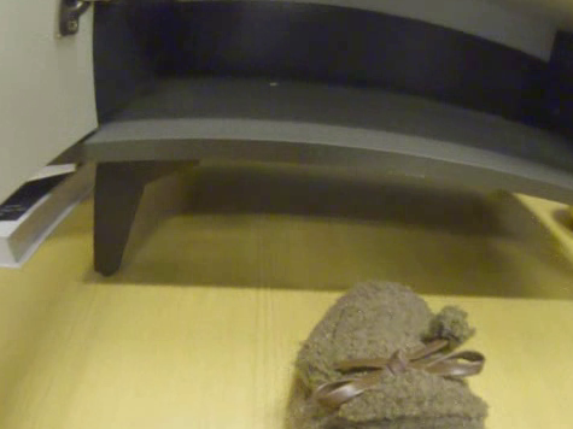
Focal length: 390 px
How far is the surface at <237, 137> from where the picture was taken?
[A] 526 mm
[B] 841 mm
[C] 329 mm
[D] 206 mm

D

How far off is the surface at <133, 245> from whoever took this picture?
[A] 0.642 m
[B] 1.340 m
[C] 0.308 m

C

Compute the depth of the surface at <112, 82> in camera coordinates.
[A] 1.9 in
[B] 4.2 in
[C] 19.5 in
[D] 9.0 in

D

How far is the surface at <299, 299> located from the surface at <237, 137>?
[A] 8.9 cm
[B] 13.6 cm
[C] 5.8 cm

B

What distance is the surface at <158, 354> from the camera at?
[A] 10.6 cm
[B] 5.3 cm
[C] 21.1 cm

C

